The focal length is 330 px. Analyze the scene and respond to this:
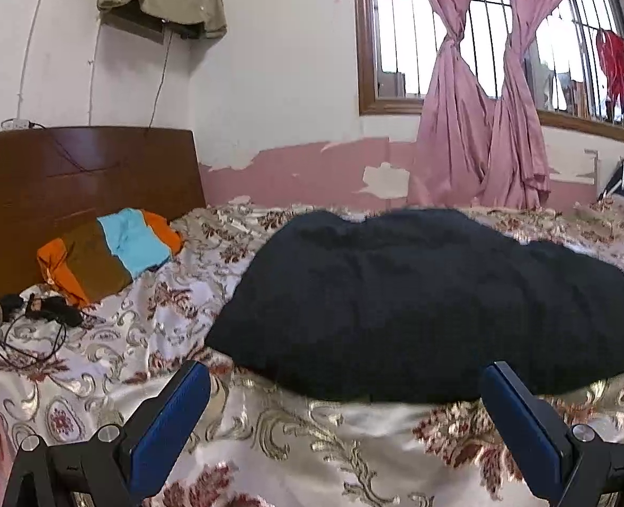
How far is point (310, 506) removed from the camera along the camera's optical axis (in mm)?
191

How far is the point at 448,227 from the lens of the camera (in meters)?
0.38

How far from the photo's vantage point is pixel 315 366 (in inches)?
10.75

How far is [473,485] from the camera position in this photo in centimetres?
18.1

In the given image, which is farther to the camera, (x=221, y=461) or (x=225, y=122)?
(x=225, y=122)

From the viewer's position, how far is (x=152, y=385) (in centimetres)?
30.4

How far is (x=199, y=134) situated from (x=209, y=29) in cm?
59.9

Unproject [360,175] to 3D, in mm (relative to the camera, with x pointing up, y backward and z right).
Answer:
(367, -1488, 221)

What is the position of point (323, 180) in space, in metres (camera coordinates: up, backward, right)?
(0.346, -1.539, 0.053)

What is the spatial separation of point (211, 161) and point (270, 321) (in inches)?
61.04

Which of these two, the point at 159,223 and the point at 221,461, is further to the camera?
the point at 159,223

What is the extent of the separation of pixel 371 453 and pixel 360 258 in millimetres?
200

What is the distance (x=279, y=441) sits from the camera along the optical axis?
250 millimetres

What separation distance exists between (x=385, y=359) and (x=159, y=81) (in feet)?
5.32

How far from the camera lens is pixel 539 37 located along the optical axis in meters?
1.08

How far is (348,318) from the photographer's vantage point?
0.28 meters

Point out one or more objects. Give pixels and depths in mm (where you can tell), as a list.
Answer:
- large black garment (430,304): 280 mm
- wooden headboard (32,188)
- floral bedspread (330,474): 225 mm

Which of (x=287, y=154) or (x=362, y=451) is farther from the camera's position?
(x=287, y=154)
